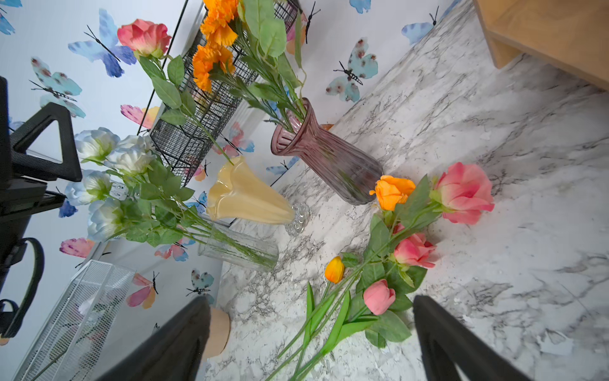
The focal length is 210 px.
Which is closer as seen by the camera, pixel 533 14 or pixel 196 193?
pixel 533 14

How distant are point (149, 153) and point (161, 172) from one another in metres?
0.044

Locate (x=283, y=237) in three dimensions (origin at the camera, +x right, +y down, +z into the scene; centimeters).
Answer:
(-6.6, 13.1, 61.6)

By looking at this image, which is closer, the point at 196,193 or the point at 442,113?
the point at 442,113

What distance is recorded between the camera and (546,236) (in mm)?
236

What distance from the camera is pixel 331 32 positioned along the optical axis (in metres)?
0.503

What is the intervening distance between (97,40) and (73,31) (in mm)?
43

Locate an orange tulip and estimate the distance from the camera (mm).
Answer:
(334, 268), 401 mm

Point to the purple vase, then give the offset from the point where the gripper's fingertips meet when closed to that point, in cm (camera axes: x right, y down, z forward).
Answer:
(329, 165), offset (4.0, -8.9, 27.6)

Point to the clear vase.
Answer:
[240, 247]

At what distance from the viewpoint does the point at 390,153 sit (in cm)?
44.4

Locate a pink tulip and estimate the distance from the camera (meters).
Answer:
(379, 296), 0.308 meters

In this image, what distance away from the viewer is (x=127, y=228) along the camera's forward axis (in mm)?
458

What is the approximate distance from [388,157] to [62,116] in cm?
49.0

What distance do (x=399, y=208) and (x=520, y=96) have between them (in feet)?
0.734

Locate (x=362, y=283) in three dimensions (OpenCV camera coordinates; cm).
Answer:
(9.7, 15.2, 36.8)

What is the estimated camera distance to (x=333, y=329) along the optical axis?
354 mm

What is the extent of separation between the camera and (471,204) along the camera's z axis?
260 millimetres

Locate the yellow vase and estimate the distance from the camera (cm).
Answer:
(246, 197), 44.1 cm

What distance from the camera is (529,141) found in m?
0.280

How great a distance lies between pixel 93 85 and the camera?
54.5 centimetres

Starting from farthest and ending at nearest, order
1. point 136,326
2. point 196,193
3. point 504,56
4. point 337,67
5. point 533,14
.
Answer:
point 196,193
point 136,326
point 337,67
point 504,56
point 533,14
